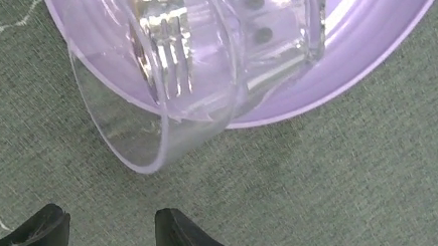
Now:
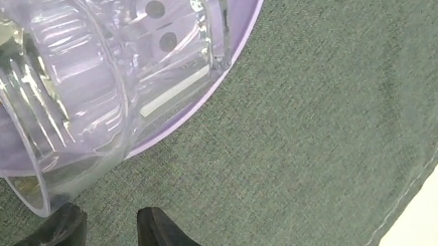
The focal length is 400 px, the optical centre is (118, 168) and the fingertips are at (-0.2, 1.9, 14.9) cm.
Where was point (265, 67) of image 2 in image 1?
[417, 76]
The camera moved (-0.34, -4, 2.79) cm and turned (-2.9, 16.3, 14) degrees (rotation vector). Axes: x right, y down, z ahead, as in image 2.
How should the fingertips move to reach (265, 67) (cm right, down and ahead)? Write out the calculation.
Same point in image 1: (417, 76)
Lens distortion: small
Corrected for the turn = (417, 76) rotated by (2.9, -16.3, -14) degrees = (244, 20)
Disparity in y = 20 - 67 = -47 px
Pixels from centre = 20 - 168 = -148 px
Depth = (focal length · move down - pixels from centre · move ahead) / disparity = (400 · (-4) - (-148) · 2.79) / (-47) = (-1600 - (-412.92)) / (-47) = -1187.08 / (-47) = 25.3 cm
Right of the camera ≈ 9.4 cm
Down from the camera ≈ -6.5 cm
Offset = (right, down, depth) - fingertips = (9.4, -6.5, 25.3) - (-0.2, 1.9, 14.9) = (9.6, -8.4, 10.4) cm
Is that point where the fingertips would close? no
